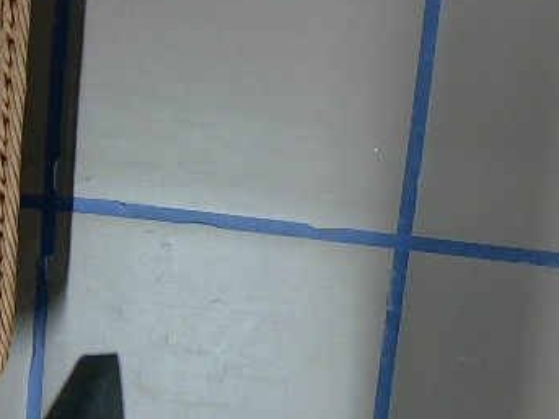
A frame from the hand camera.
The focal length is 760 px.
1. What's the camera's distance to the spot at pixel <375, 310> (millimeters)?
507 millimeters.
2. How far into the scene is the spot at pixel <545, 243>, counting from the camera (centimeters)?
49 centimeters.
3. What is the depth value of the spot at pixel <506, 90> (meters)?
0.48 meters.
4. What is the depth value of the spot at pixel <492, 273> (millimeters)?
497 millimeters.
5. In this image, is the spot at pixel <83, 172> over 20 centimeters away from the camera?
Yes.
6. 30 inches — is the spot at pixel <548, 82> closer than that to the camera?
Yes.
